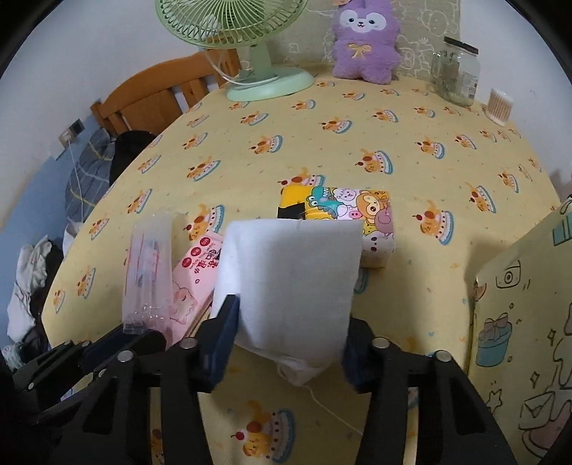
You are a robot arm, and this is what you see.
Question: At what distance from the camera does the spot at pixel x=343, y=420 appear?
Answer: The scene depth at the spot at pixel x=343, y=420 is 8.9 centimetres.

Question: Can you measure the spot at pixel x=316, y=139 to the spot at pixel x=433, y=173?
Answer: The distance from the spot at pixel x=316, y=139 to the spot at pixel x=433, y=173 is 12.8 centimetres.

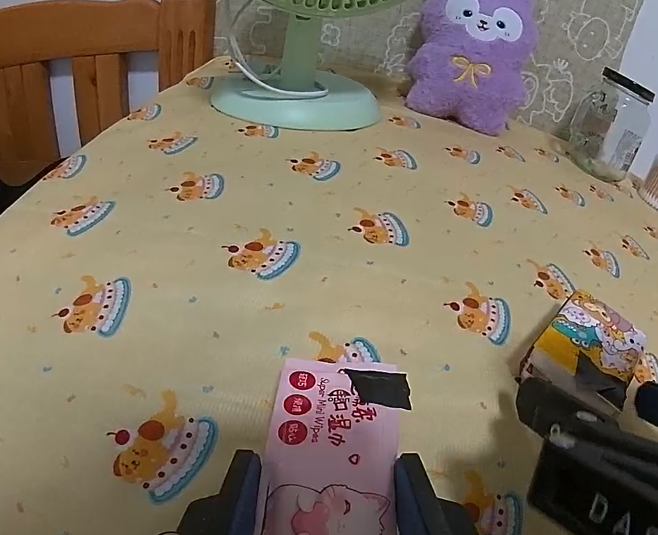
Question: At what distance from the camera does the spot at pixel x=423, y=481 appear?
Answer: The scene depth at the spot at pixel x=423, y=481 is 9.7 centimetres.

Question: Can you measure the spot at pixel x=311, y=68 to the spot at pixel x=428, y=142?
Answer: The distance from the spot at pixel x=311, y=68 to the spot at pixel x=428, y=142 is 13.7 centimetres.

